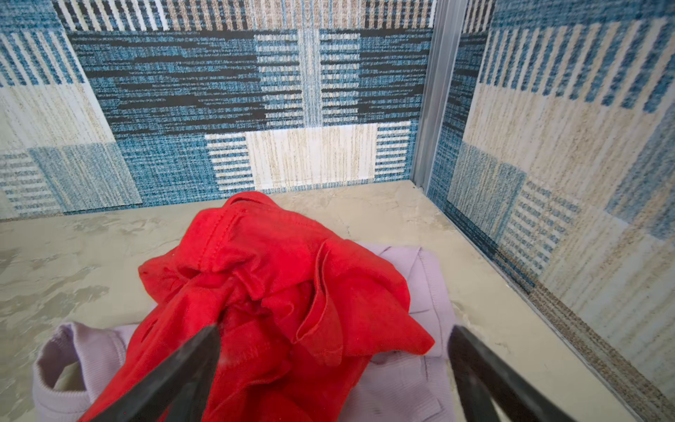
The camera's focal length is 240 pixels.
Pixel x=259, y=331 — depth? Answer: approx. 14.2cm
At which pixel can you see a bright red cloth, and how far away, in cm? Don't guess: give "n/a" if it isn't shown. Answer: x=274, y=274, 16.2cm
